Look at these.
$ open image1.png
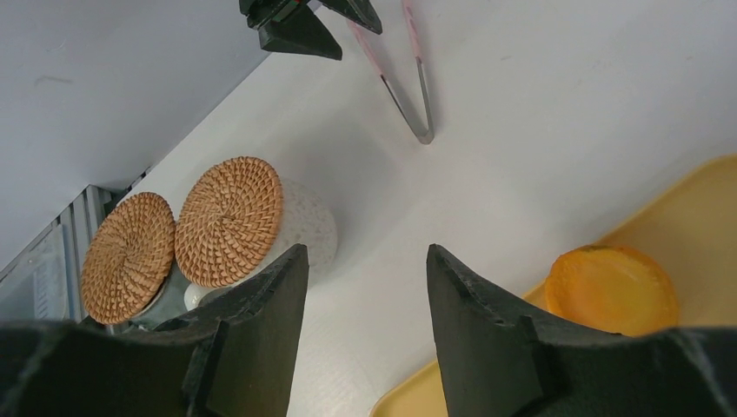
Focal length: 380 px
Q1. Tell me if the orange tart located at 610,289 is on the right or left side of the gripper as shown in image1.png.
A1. Right

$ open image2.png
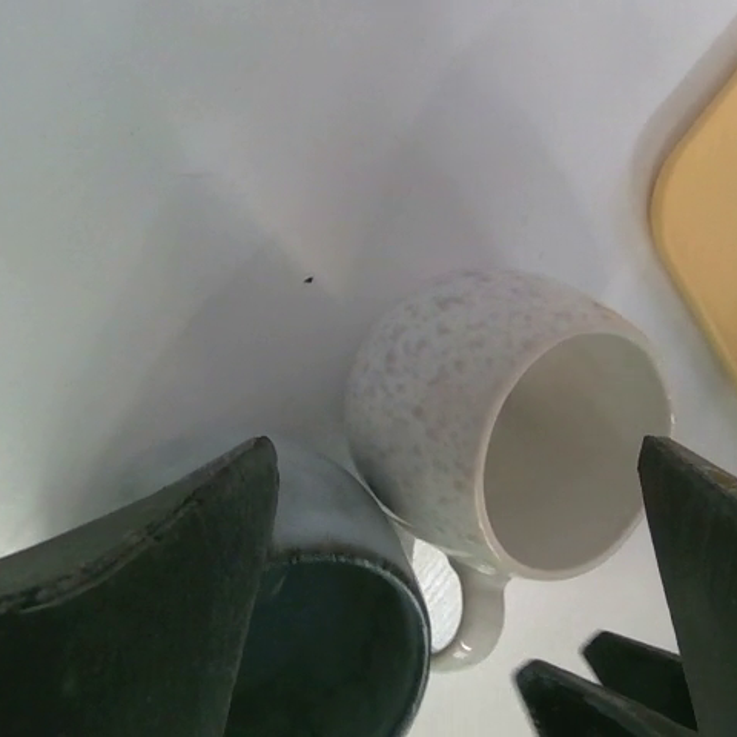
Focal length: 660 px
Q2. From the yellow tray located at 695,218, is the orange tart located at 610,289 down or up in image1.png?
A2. Down

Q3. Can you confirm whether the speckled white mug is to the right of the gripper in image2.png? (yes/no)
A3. Yes

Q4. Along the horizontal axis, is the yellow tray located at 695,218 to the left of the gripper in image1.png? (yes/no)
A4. No

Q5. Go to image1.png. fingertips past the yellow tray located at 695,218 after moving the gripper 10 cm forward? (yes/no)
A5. Yes

